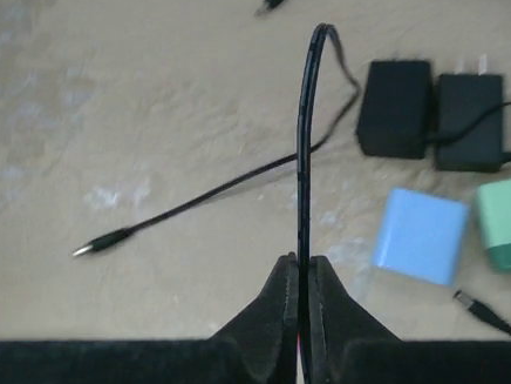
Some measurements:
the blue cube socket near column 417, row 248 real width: 1.6in.
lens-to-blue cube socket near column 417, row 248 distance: 10.0in.
